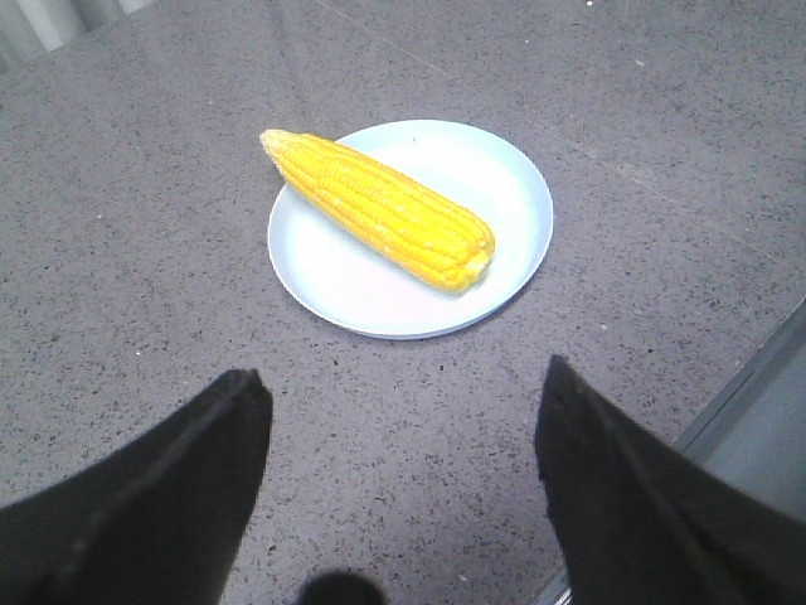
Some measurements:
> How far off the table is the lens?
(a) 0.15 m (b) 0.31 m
(b)
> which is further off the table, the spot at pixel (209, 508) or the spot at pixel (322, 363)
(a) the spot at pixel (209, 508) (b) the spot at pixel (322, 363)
(a)
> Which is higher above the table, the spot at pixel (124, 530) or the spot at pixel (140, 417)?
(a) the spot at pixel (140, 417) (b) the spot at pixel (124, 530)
(b)
